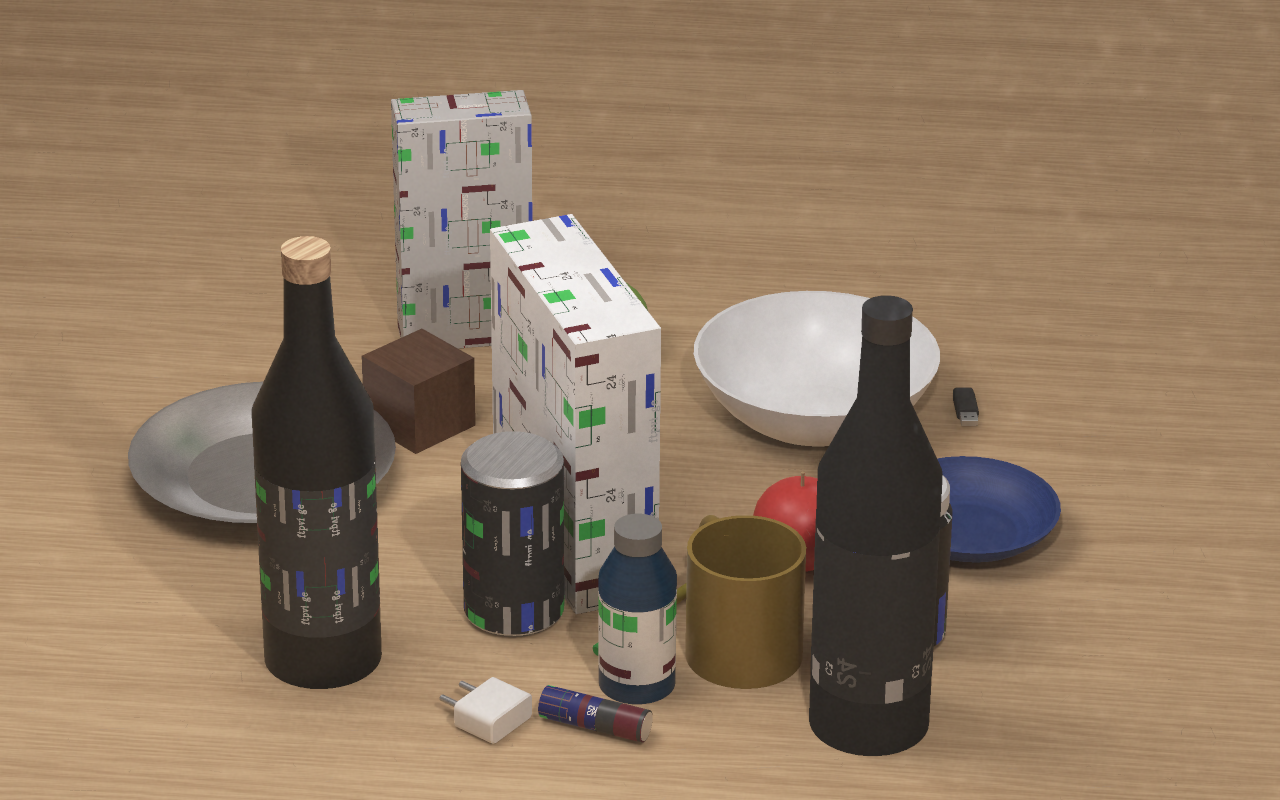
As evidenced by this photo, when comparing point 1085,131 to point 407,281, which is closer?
point 407,281

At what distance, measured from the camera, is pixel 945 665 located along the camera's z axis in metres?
2.553

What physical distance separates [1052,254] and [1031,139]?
18.9cm

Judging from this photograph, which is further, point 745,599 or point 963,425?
point 963,425

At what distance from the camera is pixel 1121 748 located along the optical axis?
8.129 ft

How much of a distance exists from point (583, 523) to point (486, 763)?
7.44 inches

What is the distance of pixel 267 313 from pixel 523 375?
0.384 metres

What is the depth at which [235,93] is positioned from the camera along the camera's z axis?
324.2 cm

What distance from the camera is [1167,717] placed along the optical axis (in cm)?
250.6

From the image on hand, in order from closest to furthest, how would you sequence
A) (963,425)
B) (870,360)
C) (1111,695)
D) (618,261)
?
1. (870,360)
2. (1111,695)
3. (963,425)
4. (618,261)

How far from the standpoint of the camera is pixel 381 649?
2557 mm

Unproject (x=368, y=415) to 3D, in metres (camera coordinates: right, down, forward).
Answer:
(-0.168, 0.010, 2.453)

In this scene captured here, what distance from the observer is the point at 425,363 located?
2.765m

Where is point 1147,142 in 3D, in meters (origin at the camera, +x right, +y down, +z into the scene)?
(0.408, -0.207, 3.178)

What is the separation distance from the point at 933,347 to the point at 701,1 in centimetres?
69.1

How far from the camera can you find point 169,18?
11.026 ft

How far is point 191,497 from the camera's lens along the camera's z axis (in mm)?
2706
